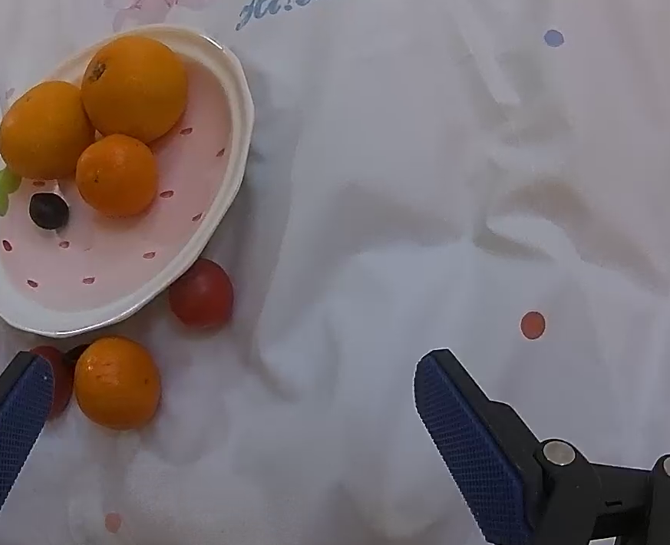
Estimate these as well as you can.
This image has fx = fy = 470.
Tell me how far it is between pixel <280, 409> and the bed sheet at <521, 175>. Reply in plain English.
My estimate is 14.2 centimeters.
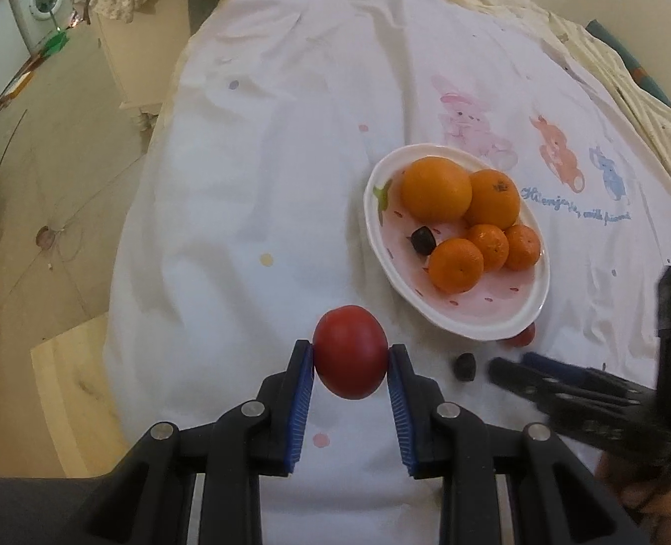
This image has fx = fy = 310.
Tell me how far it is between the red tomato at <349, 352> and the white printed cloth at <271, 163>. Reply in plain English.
My estimate is 17.5 centimeters.
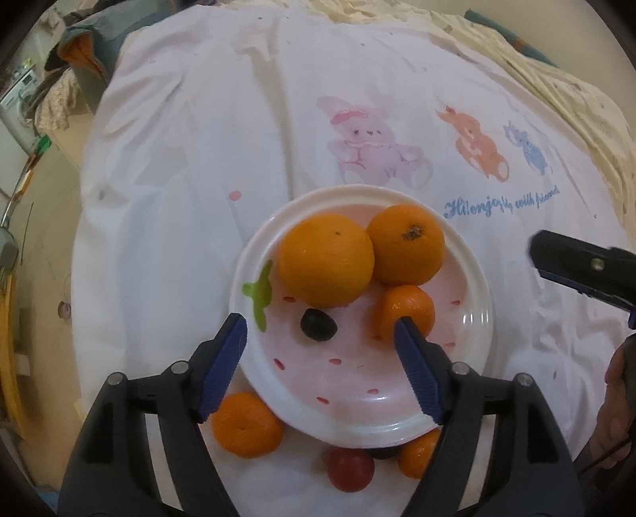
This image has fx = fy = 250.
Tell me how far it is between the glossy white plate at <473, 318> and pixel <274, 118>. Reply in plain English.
My estimate is 27.3 centimeters.
